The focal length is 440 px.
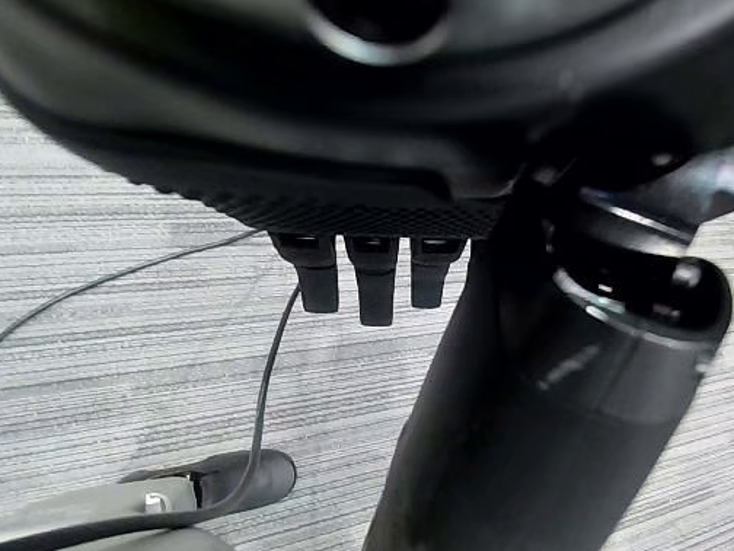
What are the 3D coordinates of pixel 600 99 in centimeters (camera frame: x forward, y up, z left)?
(4.8, 2.0, -2.6)

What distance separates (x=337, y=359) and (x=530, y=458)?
0.564 meters

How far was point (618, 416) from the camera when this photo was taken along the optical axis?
0.187 ft

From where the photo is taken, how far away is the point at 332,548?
0.560 meters

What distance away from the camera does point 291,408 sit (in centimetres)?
58.8

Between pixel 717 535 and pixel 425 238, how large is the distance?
99.3cm

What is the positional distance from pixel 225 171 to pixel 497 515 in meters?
0.069

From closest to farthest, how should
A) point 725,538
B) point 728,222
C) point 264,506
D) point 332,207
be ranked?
1. point 332,207
2. point 264,506
3. point 725,538
4. point 728,222

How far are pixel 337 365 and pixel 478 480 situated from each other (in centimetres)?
55.6

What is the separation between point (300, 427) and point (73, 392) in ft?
0.872

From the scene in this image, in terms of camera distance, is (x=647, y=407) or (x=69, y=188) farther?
(x=69, y=188)

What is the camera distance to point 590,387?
0.057 metres

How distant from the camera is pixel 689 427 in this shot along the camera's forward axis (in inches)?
29.09

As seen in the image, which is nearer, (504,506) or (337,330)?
(504,506)

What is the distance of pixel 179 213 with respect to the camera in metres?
0.632

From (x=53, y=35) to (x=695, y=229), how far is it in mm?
81

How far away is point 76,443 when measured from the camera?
545 millimetres

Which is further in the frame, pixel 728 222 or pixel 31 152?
pixel 728 222

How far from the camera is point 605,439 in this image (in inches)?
2.32

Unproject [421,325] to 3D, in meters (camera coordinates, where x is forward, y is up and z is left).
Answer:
(0.652, -0.075, -0.082)

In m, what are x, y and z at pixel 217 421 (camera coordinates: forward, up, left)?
(0.565, -0.184, 0.186)

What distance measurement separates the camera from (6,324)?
0.566m

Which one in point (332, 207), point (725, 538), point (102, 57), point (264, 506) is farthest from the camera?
point (725, 538)
